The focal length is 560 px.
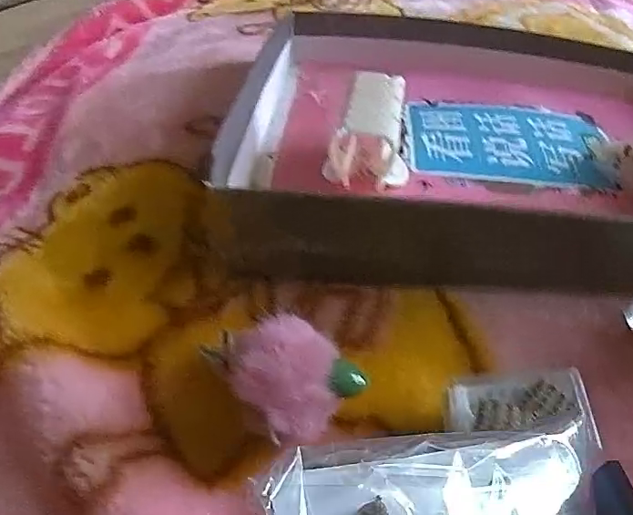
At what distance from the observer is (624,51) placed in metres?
0.354

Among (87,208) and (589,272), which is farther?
(87,208)

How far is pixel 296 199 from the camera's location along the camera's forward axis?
19.0cm

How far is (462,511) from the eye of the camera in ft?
0.301

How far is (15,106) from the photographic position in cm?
35.5

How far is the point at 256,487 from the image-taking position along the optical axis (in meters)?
0.158

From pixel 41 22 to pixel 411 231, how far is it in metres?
0.628

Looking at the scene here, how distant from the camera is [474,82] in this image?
1.185 ft

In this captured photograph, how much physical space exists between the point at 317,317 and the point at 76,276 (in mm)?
104

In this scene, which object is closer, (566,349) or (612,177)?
(566,349)

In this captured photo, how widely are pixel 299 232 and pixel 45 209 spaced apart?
0.159 meters

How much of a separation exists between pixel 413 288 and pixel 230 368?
0.281 ft

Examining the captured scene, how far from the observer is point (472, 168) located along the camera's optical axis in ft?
0.901

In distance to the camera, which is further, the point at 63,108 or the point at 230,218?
the point at 63,108

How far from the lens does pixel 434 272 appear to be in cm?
20.9

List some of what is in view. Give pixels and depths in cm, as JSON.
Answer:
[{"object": "shallow grey cardboard tray", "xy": [524, 247], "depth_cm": 19.7}]

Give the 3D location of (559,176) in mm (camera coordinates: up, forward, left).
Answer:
(45, 273, -124)

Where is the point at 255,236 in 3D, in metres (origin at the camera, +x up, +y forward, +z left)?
(0.008, 0.203, 0.022)
